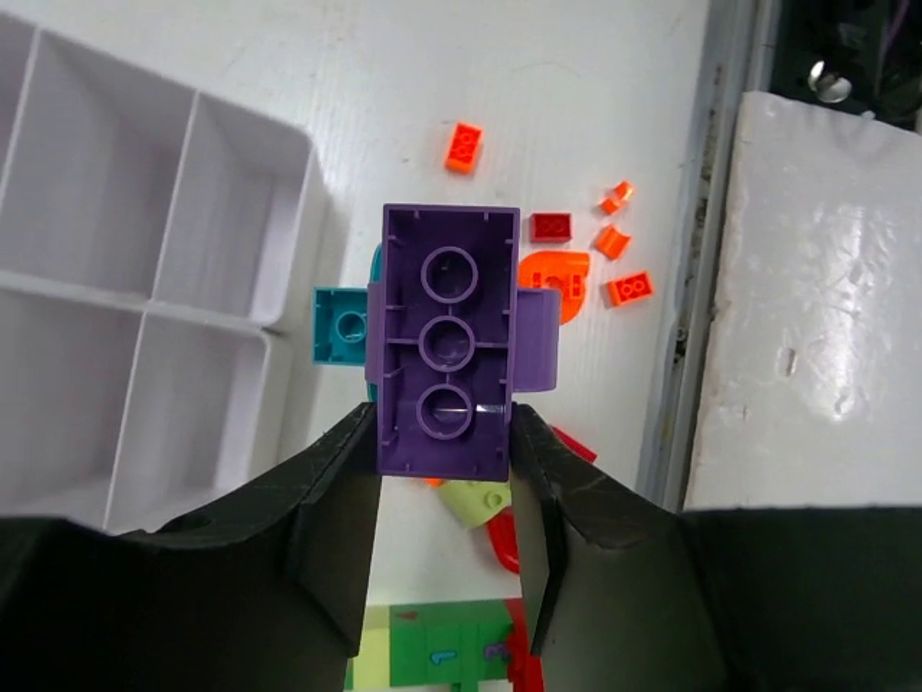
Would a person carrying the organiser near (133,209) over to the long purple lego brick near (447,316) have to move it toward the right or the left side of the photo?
right
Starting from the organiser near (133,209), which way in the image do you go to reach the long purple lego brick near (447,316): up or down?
down
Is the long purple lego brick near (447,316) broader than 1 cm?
yes
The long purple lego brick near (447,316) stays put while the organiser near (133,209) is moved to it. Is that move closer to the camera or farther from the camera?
closer
